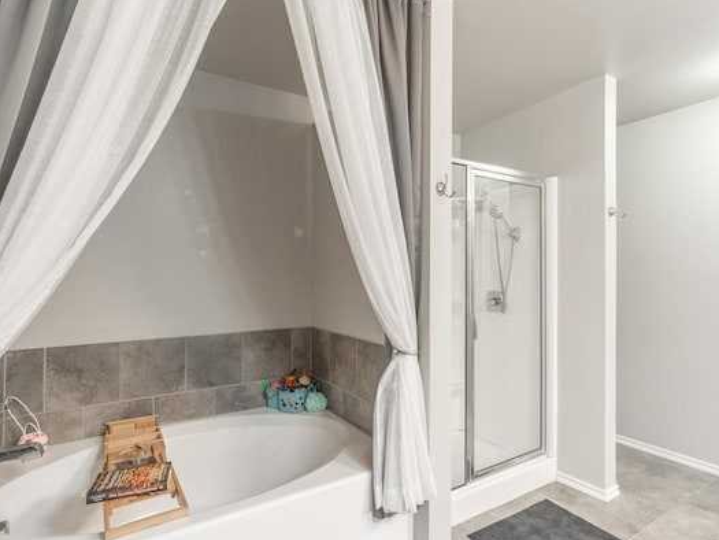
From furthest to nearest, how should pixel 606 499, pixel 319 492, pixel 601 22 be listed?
pixel 606 499, pixel 601 22, pixel 319 492

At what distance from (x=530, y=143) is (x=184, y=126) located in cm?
229

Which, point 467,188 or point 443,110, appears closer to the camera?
point 443,110

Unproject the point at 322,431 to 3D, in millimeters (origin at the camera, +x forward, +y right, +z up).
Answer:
(2105, -194, -845)

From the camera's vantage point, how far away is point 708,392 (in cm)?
267

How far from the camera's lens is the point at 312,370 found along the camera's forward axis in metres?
2.51

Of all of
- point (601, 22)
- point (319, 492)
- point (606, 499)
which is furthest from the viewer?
point (606, 499)

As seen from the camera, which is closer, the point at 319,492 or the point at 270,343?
the point at 319,492

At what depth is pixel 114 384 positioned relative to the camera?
2.04 meters

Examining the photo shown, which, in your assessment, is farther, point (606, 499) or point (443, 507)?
point (606, 499)

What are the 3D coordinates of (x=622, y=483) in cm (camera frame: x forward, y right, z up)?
(253, 166, -135)

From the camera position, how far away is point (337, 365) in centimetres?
222

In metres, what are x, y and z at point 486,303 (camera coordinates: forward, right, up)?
(2.51, 0.80, -0.21)

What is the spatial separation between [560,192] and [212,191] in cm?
221

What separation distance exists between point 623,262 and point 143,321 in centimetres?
339

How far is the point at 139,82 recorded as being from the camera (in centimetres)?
99

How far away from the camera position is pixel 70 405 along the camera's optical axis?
1928 mm

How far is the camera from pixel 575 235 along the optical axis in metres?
2.56

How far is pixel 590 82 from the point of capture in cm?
245

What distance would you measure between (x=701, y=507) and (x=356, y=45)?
2991 millimetres

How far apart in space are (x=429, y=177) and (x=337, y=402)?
131cm

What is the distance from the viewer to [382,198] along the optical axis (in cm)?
139

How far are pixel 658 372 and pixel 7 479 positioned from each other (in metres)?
3.82
